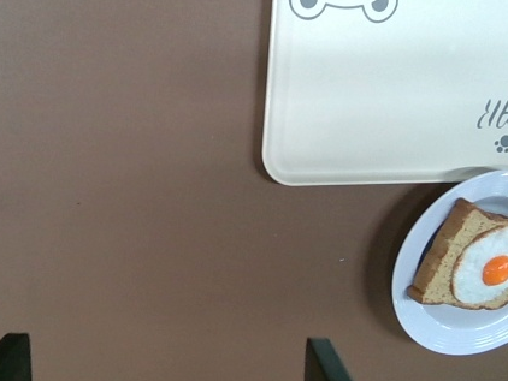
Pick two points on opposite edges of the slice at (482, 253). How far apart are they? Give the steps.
Real span ≈ 10.6 cm
Endpoints: (456, 306), (501, 215)
Span in the image = √((501 - 456)² + (306 - 215)²) = 102 px
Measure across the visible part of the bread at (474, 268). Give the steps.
Real span ≈ 10.6 cm
Endpoints: (456, 306), (501, 215)
Span in the image = √((501 - 456)² + (306 - 215)²) = 102 px
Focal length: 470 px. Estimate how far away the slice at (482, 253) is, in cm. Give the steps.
Distance = focal length × real span / span in the image = 470 × 10.6 / 102 = 48.8 cm
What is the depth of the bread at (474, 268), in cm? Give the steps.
Distance = focal length × real span / span in the image = 470 × 10.6 / 102 = 48.8 cm
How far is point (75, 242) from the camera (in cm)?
44.9
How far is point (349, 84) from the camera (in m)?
0.443
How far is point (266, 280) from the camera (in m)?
0.495
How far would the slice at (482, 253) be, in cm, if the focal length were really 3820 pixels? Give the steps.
Distance = focal length × real span / span in the image = 3820 × 10.6 / 102 = 397.0 cm
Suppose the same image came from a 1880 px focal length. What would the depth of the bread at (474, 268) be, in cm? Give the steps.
Distance = focal length × real span / span in the image = 1880 × 10.6 / 102 = 195.4 cm
